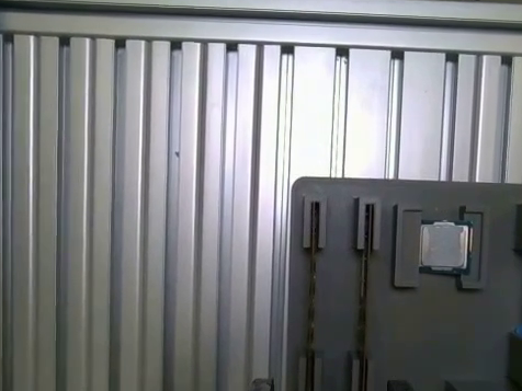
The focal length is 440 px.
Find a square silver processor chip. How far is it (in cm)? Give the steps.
Location: (444, 239)
Endpoints: (444, 270), (446, 221)
Apparent size = √((446 - 444)² + (270 - 221)²) = 49 px
Physical size ≈ 3.4 cm
Distance = focal length × physical size / apparent size = 440 × 3.4 / 49 = 30.5 cm
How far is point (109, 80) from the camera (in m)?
0.306
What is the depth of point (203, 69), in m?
0.307
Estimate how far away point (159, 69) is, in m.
0.306
